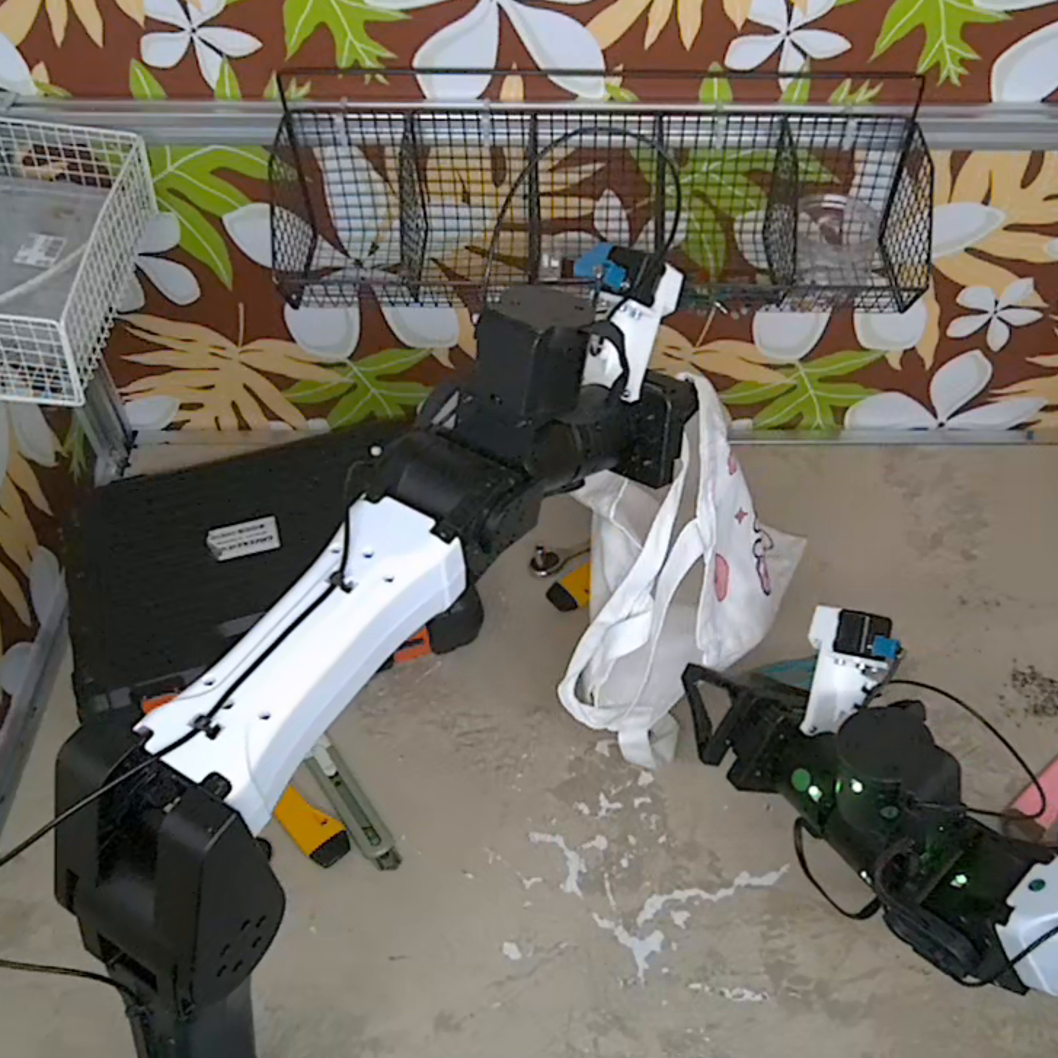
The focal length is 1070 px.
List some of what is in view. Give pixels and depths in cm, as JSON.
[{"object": "black wire basket", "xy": [738, 192], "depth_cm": 99.3}]
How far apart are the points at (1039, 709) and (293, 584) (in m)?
0.77
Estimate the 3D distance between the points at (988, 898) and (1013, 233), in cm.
70.8
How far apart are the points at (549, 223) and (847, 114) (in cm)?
28.4
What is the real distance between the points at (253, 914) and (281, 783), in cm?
6.1
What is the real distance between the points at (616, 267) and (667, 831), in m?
0.51
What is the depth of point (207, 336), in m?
1.16
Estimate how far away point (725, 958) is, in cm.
86.7
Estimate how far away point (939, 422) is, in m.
1.27
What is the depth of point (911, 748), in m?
0.63
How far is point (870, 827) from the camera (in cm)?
64.7
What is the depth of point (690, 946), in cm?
87.4
